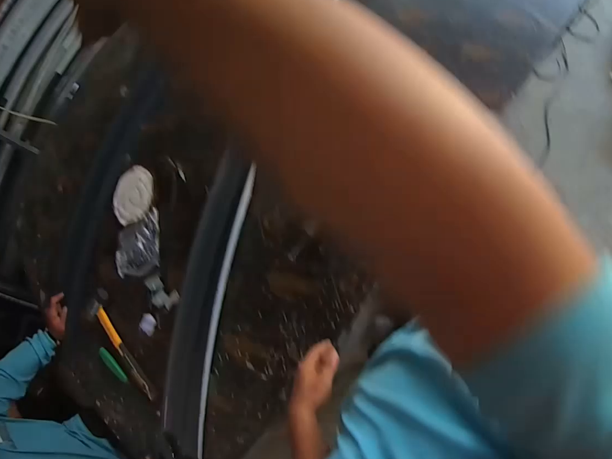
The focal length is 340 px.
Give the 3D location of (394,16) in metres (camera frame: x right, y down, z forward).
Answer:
(0.190, -0.531, 0.707)

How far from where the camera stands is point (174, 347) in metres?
0.630

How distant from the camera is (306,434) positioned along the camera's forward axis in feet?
1.408

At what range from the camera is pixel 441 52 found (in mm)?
645

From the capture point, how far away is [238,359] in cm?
64.3

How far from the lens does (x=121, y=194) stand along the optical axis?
770 mm

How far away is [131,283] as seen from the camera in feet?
2.348

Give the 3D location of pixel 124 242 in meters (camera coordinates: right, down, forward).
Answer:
(-0.443, 0.042, 0.730)

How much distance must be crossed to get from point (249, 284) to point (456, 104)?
602mm

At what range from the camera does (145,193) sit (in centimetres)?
75.4

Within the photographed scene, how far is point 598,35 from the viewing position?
115.6cm

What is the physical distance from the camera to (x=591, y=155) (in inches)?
44.47

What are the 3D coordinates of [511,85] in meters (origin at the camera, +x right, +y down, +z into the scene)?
(0.433, -0.317, 0.591)
